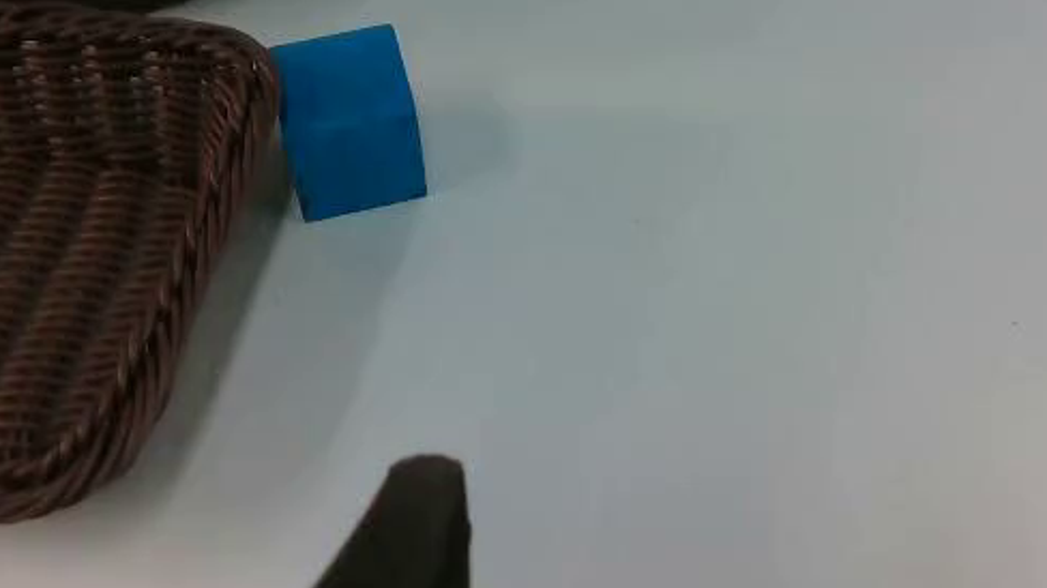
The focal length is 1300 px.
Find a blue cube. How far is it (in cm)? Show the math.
Location: (350, 121)
Edges: (331, 34), (366, 209)
Size in pixels = √((366 − 331)² + (209 − 34)²) = 178 px
Real size ≈ 6.8 cm
Depth = focal length × real size ÷ size in pixels = 1300 × 6.8 ÷ 178 = 49.7 cm
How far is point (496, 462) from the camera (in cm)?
43.2
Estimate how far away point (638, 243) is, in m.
0.49
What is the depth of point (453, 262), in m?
0.49
